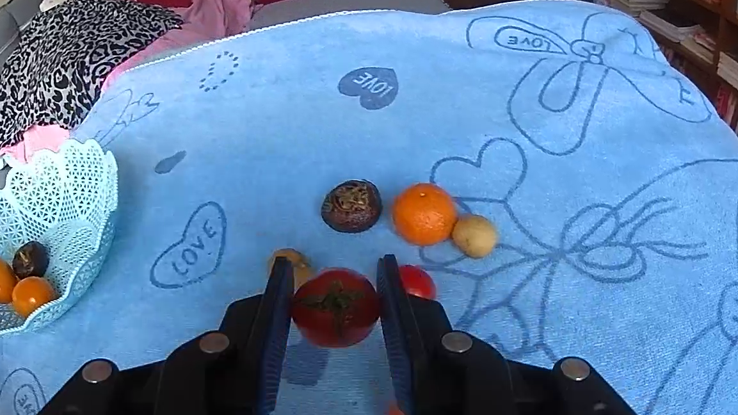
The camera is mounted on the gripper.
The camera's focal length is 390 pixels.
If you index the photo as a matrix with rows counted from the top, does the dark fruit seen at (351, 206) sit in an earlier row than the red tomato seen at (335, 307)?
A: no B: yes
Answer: B
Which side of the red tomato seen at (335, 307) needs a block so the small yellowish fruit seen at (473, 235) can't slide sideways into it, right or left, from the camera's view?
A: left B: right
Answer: B
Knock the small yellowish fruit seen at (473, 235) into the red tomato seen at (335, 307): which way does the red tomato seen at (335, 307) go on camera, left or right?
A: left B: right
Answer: A
